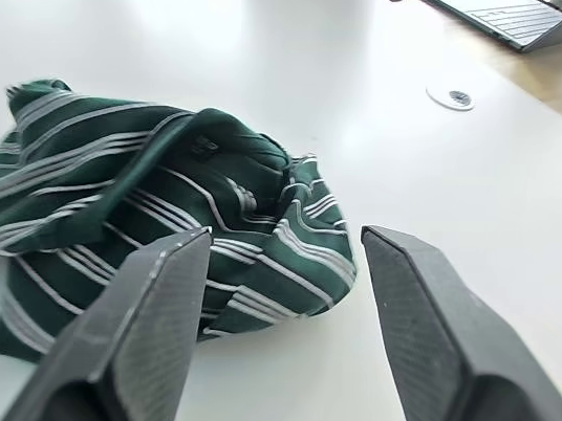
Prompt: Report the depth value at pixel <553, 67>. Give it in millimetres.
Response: about 487 mm

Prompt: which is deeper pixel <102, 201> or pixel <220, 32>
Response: pixel <220, 32>

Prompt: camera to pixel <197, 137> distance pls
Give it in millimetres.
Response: about 164 mm

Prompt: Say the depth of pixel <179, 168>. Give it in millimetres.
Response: about 162 mm

